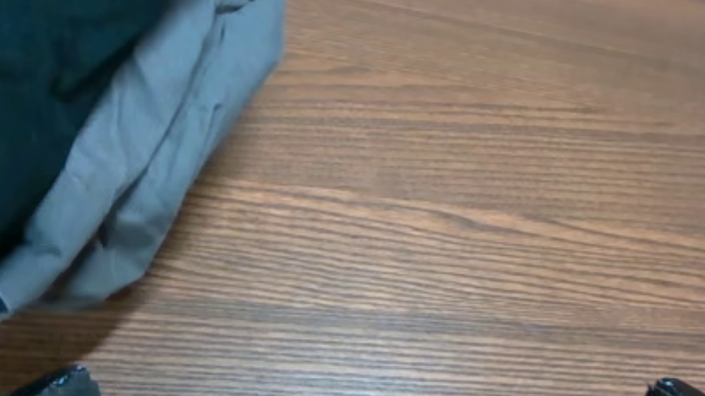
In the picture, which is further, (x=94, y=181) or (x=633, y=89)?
(x=633, y=89)

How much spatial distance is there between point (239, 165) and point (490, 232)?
14.1 centimetres

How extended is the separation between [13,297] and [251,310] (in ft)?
0.354

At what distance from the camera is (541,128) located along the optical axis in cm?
39.8

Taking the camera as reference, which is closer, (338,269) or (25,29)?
(25,29)

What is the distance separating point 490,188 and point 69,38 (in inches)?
9.60

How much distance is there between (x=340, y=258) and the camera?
0.280 m

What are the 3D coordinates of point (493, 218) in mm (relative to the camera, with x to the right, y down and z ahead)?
(81, 12, 325)

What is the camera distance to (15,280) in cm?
15.6

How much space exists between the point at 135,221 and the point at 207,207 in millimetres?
92

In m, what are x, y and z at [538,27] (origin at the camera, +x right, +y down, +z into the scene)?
(0.165, -0.151, 0.501)

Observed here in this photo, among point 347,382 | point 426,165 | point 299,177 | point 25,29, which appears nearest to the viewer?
point 25,29

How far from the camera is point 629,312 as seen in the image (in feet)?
0.993

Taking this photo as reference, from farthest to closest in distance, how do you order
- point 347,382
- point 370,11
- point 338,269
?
point 370,11, point 338,269, point 347,382

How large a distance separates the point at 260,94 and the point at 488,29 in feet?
0.742

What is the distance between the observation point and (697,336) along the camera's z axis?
0.302 metres

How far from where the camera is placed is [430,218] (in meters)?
0.313

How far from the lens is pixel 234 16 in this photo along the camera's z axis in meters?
0.239

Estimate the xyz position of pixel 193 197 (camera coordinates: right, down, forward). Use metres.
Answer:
(-0.077, 0.000, 0.283)

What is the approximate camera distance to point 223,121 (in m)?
0.217

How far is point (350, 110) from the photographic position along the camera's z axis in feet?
1.174

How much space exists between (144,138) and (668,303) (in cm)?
28.7

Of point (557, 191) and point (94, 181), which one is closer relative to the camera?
point (94, 181)
